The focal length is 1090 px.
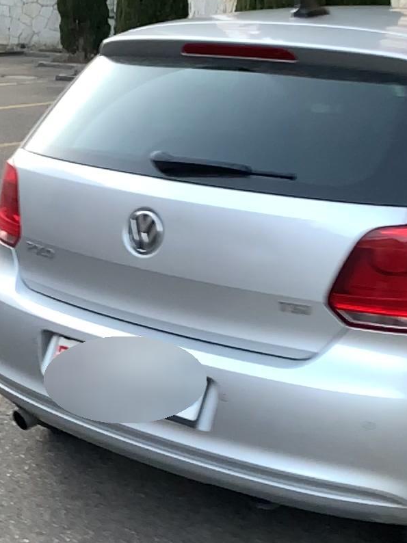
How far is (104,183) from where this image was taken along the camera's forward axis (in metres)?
2.74

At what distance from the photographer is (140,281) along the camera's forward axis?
2770mm

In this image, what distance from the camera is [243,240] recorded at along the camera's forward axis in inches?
101

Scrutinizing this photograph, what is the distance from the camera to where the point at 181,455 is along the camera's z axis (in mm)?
2666

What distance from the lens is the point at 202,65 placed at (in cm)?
290

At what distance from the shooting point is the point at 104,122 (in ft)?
9.74

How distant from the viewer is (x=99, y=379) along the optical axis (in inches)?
111

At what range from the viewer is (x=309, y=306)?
8.47ft

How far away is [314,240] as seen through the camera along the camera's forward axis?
8.23 ft
